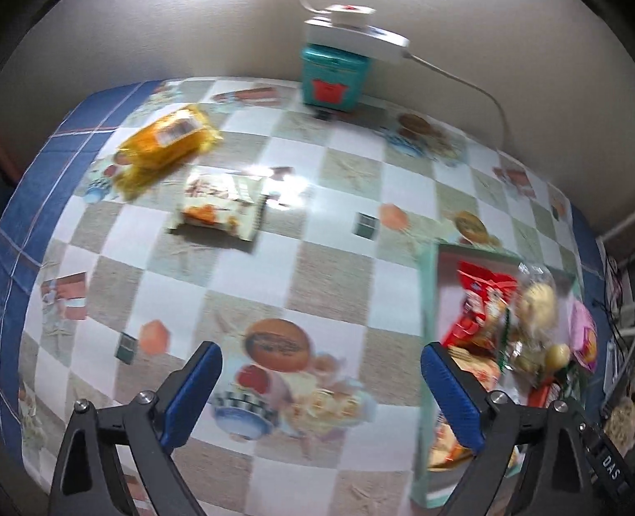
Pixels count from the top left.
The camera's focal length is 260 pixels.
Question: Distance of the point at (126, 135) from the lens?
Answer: It's roughly 25.2 centimeters from the lens.

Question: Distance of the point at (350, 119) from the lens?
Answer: It's roughly 30.1 centimeters from the lens.

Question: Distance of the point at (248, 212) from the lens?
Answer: It's roughly 21.0 centimeters from the lens.

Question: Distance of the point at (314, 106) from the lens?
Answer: It's roughly 30.5 centimeters from the lens.

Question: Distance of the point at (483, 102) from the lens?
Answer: It's roughly 27.6 centimeters from the lens.

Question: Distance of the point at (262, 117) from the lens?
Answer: It's roughly 28.3 centimeters from the lens.

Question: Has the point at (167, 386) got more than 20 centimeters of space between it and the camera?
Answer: No

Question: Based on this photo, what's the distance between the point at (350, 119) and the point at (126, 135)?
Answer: Looks like 31.7 centimeters.

